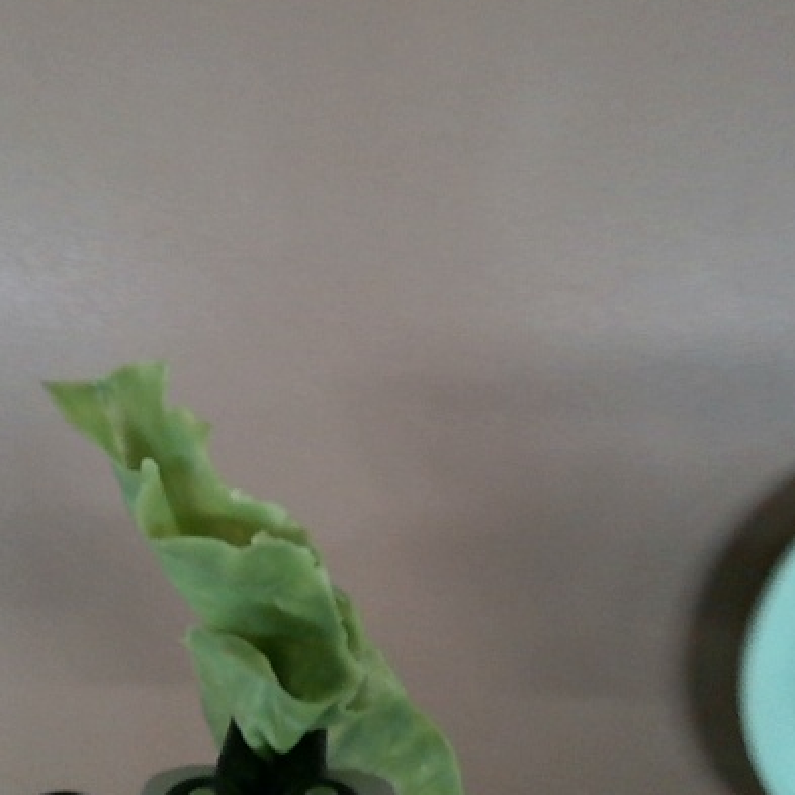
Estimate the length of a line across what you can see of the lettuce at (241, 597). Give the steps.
Actual span ≈ 2.7 cm
Edge pixels: (187, 634), (314, 549)
Apparent span = √((314 - 187)² + (634 - 549)²) = 153 px
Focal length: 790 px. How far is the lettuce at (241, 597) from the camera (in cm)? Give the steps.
Distance = focal length · actual span / apparent span = 790 · 2.7 / 153 = 13.9 cm
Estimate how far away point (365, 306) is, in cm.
31.8
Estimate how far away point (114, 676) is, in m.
0.35
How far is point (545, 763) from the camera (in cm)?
35.4
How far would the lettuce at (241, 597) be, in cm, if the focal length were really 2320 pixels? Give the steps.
Distance = focal length · actual span / apparent span = 2320 · 2.7 / 153 = 40.9 cm
